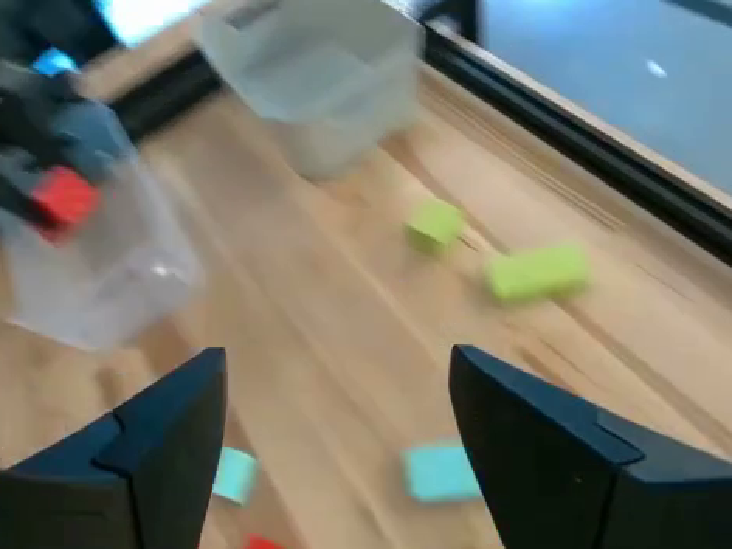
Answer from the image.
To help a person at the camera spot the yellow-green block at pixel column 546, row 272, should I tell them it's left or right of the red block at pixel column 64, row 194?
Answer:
Right
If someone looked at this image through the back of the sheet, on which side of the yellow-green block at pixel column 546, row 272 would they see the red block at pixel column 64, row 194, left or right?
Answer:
Right
